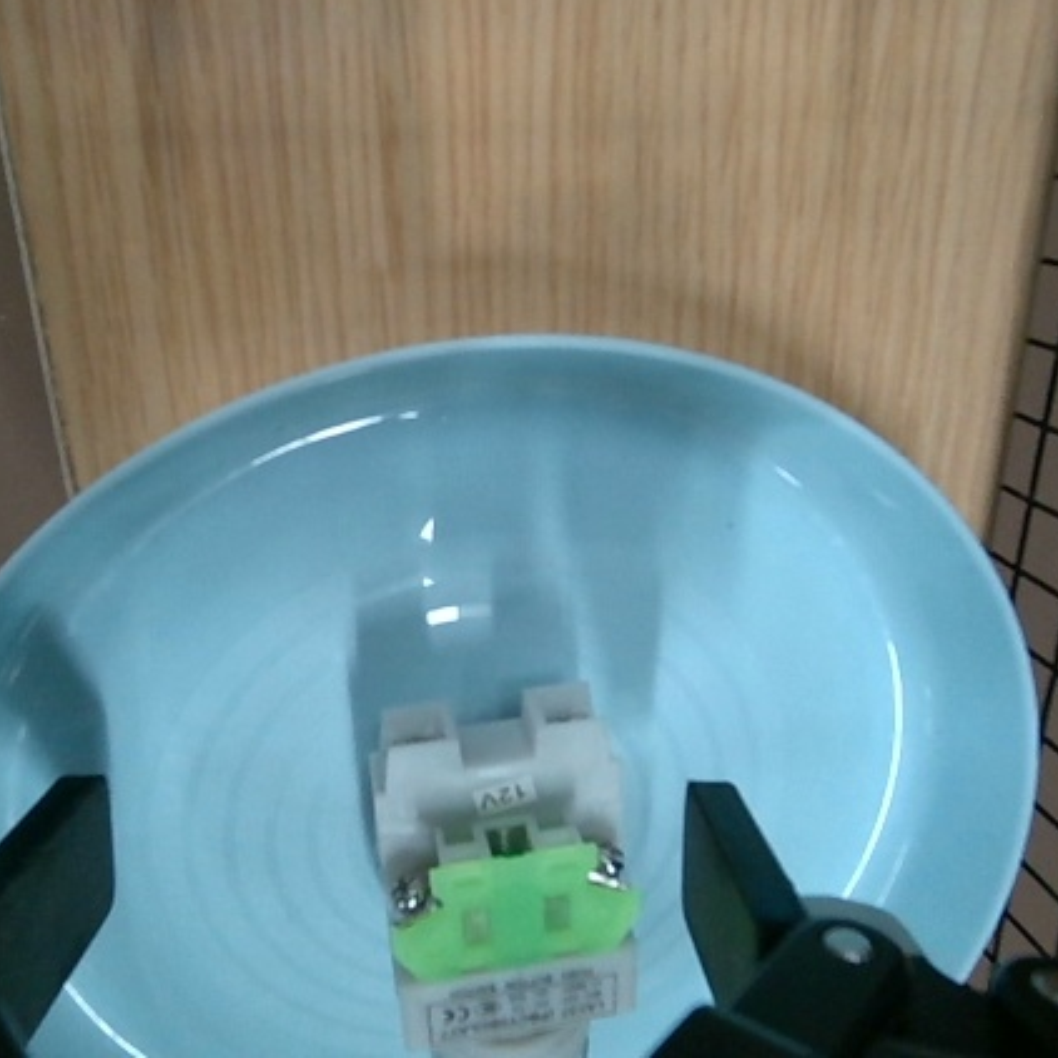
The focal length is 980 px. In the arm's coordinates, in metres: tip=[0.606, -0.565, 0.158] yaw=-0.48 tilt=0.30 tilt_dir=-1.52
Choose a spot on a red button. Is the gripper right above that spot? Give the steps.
Red button: pixel (495, 898)
Going straight down, the gripper lands at: (398, 834)
Gap right in the picture ≈ 0.011 m
Gap up in the picture ≈ 0.009 m (measured in the arm's xy plane; from this camera angle, the point appears below the landing spot)
Picture right, in the arm's axes = (cos(yaw), sin(yaw)) = (cos(-0.48), sin(-0.48)) = (0.887, -0.462)
Picture up, in the arm's axes = (-sin(yaw), cos(yaw)) = (0.462, 0.887)
Move = gap right × picture right + gap up × picture up = 0.011 × (0.887, -0.462) + 0.009 × (0.462, 0.887) = (0.014, 0.003) m
Target = tip + move = (0.606, -0.565) + (0.014, 0.003) = (0.620, -0.562) m
Length of the move = √(0.014² + 0.003²) = 0.014 m
Lined up (within 0.02 m)? 0.014 < 0.02, so yes
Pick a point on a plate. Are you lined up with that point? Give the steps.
Plate: pixel (151, 635)
Going straight down, the gripper lands at: (398, 834)
Gap right in the picture ≈ -0.035 m
Gap up in the picture ≈ 0.045 m
Picture right, in the arm's axes = (cos(yaw), sin(yaw)) = (cos(-0.48), sin(-0.48)) = (0.887, -0.462)
Picture up, in the arm's axes = (-sin(yaw), cos(yaw)) = (0.462, 0.887)
Move = gap right × picture right + gap up × picture up = -0.035 × (0.887, -0.462) + 0.045 × (0.462, 0.887) = (-0.010, 0.056) m
Target = tip + move = (0.606, -0.565) + (-0.010, 0.056) = (0.596, -0.509) m
Length of the move = √((-0.010)² + 0.056²) = 0.057 m
Lined up (within 0.02 m)? 0.057 ≥ 0.02, so no
